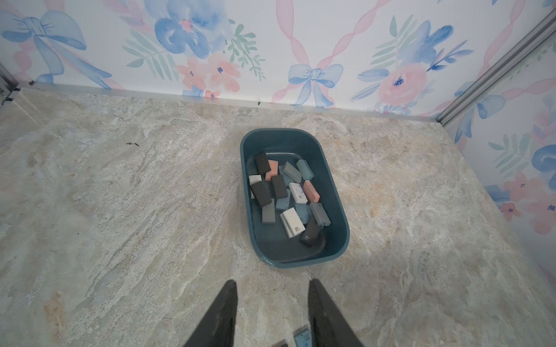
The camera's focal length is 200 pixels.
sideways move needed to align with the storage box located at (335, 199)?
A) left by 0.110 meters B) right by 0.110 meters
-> B
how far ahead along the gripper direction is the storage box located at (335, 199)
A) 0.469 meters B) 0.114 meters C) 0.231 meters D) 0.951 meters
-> C
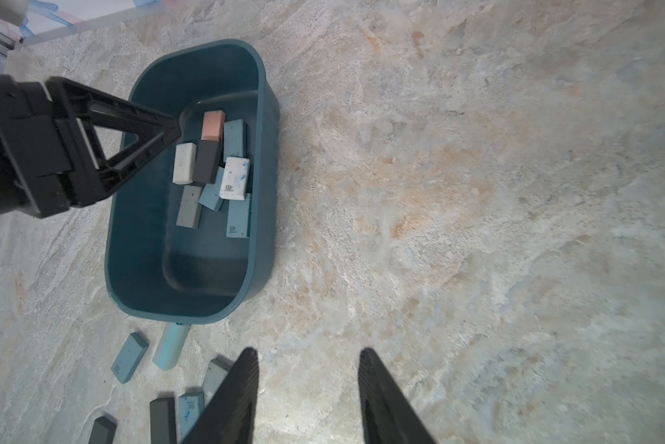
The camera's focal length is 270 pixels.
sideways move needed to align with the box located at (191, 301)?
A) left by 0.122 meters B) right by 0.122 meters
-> A
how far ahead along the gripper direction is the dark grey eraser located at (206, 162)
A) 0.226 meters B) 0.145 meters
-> A
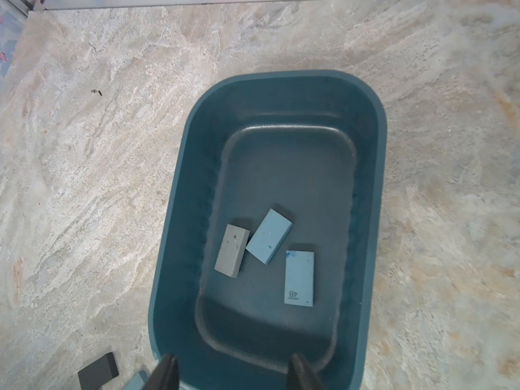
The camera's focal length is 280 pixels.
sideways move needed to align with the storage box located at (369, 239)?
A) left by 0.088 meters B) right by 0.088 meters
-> B
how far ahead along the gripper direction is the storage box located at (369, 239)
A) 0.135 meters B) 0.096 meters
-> B
